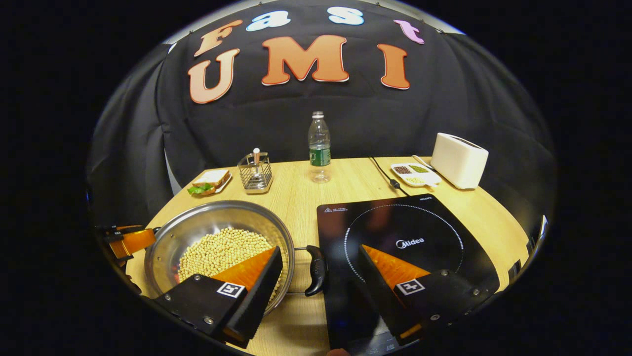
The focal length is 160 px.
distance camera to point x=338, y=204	12 inches
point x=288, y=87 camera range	22 inches
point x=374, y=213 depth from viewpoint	10 inches
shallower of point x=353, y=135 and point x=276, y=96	Point x=276, y=96
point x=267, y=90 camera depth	22 inches
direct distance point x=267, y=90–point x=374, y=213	26 inches
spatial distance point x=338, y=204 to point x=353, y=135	21 inches
